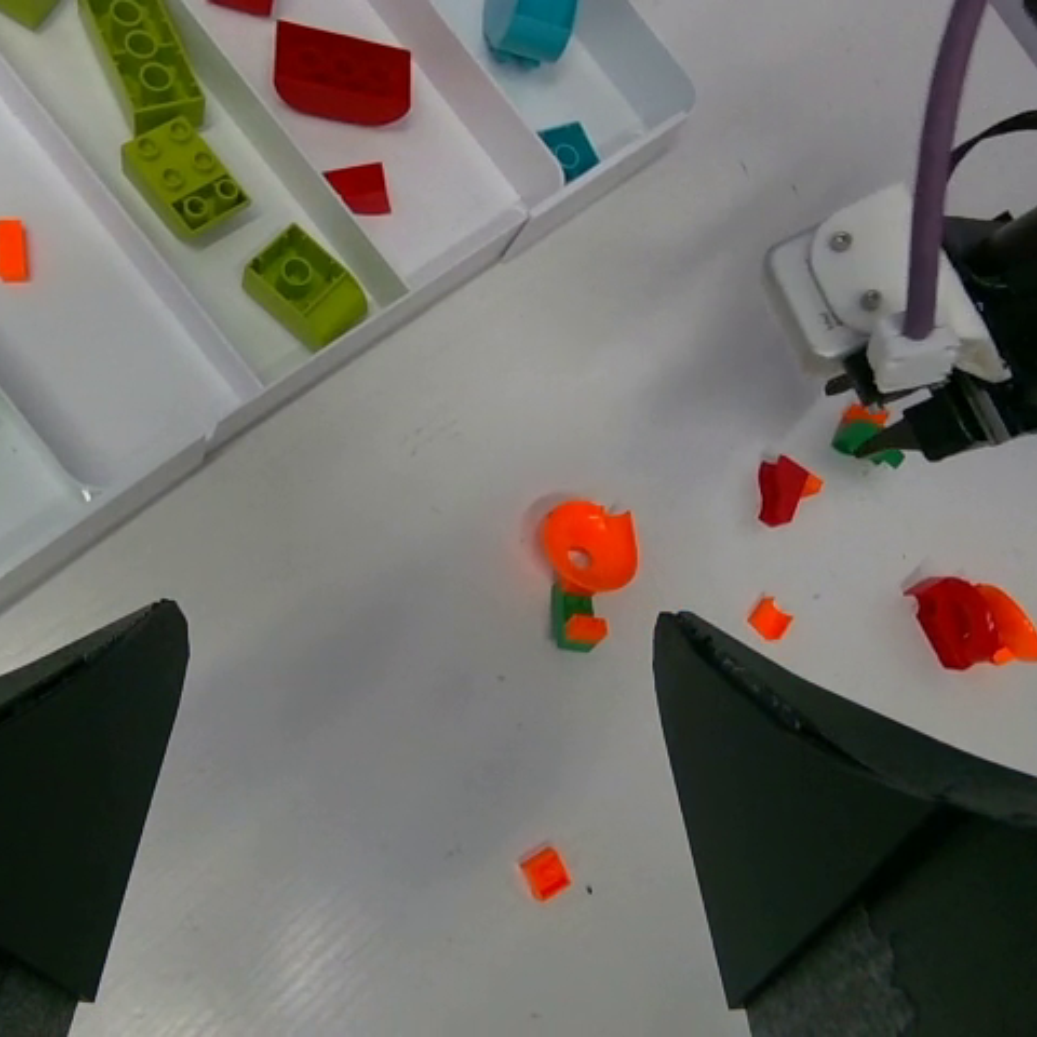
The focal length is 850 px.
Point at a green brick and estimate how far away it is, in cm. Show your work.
Position in the image: (303, 286)
Edges: (266, 250), (346, 329)
Size in pixels = √((346 - 266)² + (329 - 250)²) = 112 px
Real size ≈ 4.9 cm
Distance = focal length × real size / size in pixels = 850 × 4.9 / 112 = 37.2 cm
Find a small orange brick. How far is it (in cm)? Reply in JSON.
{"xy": [547, 876], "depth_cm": 36.3}
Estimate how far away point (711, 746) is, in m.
0.119
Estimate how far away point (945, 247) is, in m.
0.285
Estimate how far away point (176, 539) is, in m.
0.349
